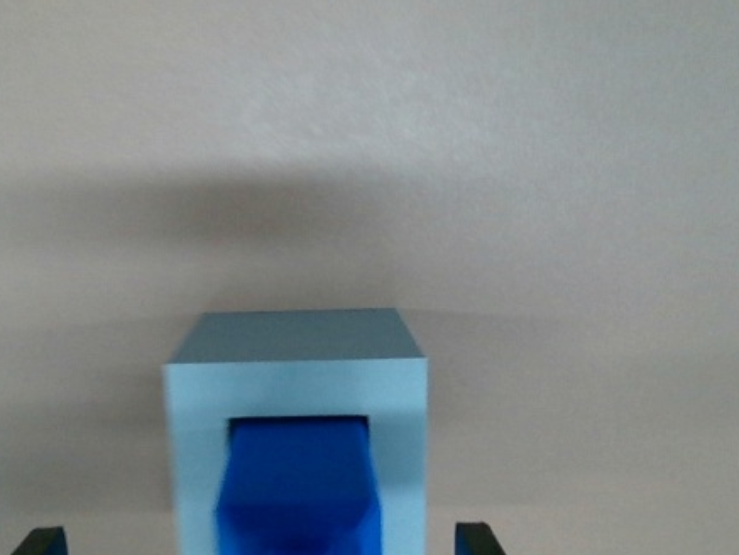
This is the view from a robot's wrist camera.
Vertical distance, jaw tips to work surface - 15.2 cm
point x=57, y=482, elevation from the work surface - 0.0 cm
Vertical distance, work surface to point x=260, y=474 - 11.7 cm
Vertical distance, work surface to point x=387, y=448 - 7.7 cm
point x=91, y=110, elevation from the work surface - 0.0 cm
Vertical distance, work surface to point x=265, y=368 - 8.0 cm
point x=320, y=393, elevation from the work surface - 7.9 cm
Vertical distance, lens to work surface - 29.5 cm
